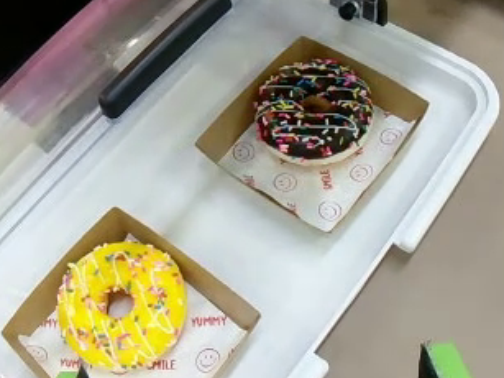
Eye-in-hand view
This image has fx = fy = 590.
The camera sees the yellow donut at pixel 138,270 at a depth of 408 mm.
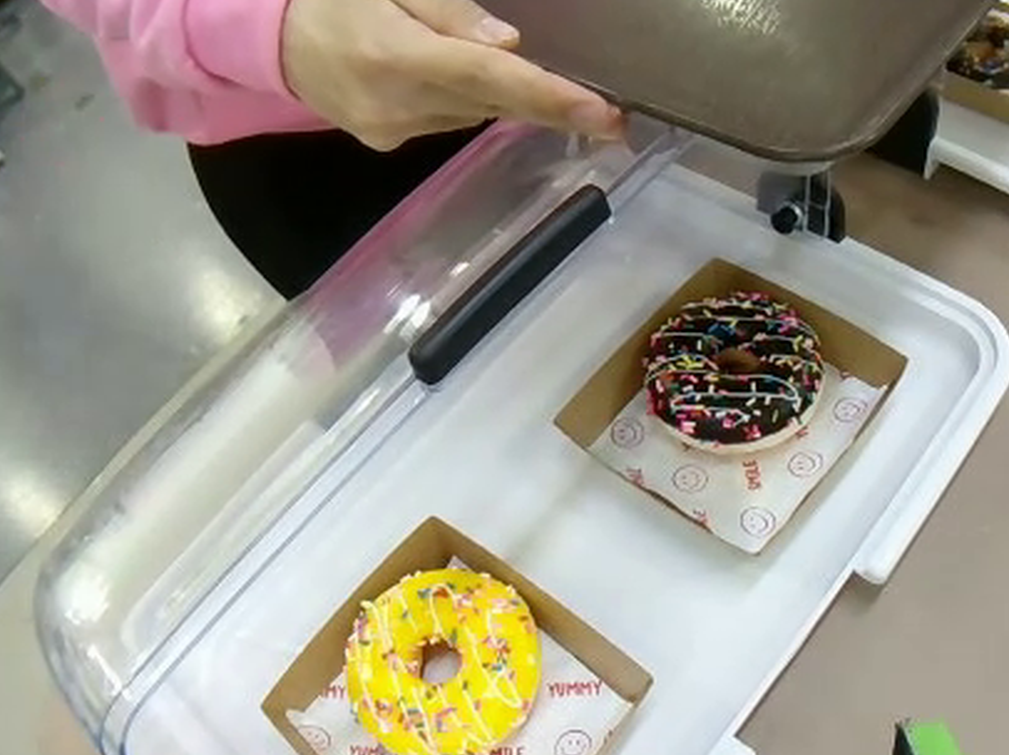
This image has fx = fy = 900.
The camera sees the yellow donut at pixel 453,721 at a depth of 390 mm.
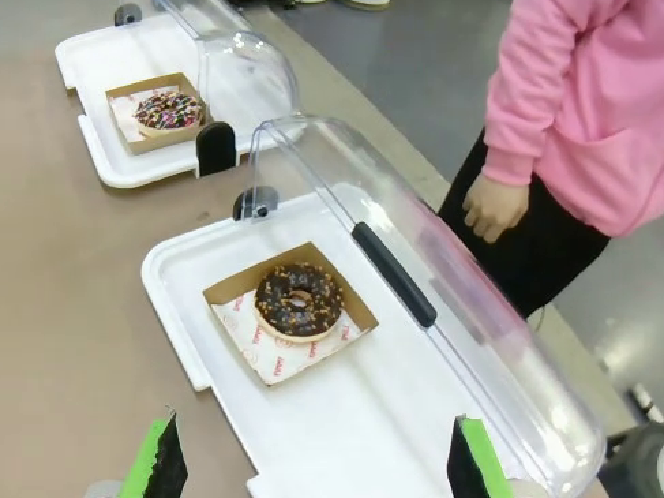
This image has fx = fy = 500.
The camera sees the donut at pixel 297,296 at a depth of 525 mm.
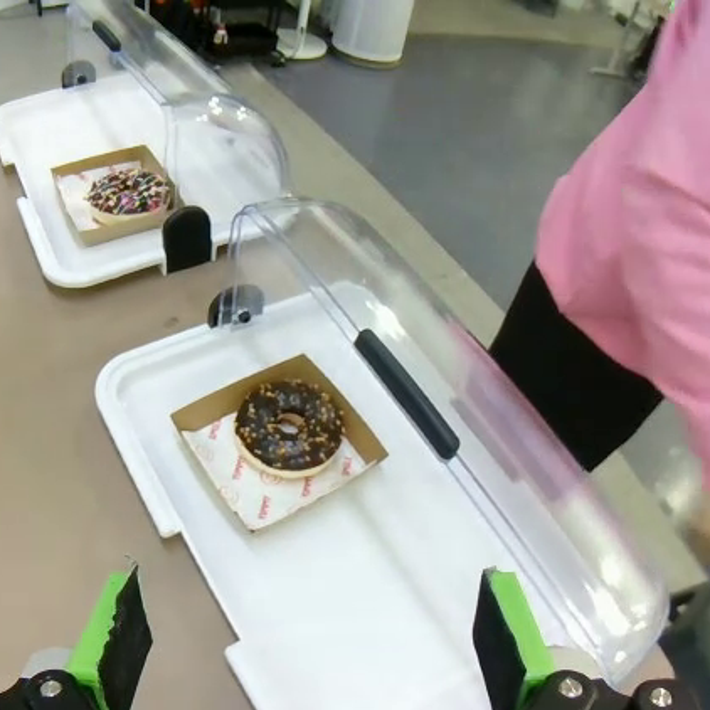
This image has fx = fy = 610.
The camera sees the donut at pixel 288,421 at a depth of 525 mm.
